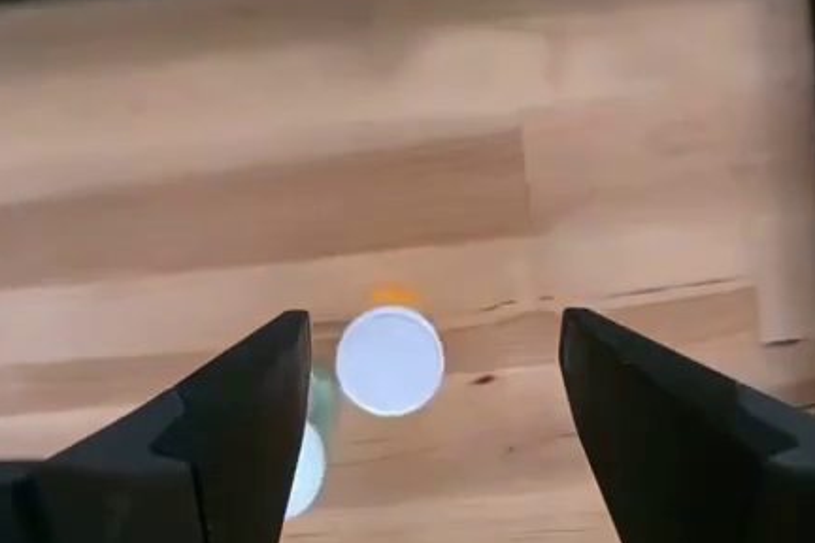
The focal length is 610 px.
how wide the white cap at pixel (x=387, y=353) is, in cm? approx. 2.6 cm
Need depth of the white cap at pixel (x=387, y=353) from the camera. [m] approx. 0.148 m
